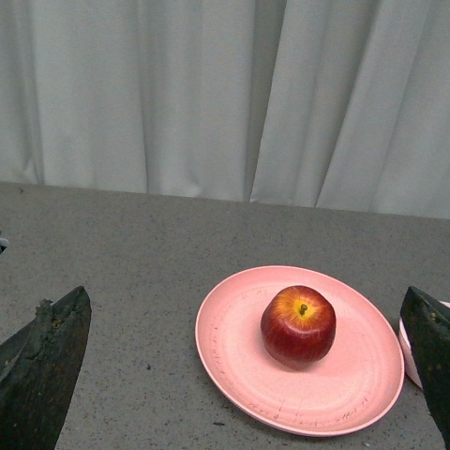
Question: If the two vertical halves of the frame changed places, would the part of the plate at pixel [346, 391] be found to the left of the centre line? Return JSON.
Answer: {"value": "yes"}

Question: If the image were mistakenly rotated 180 degrees, which side of centre would the apple land on, left or right? Return JSON.
Answer: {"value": "left"}

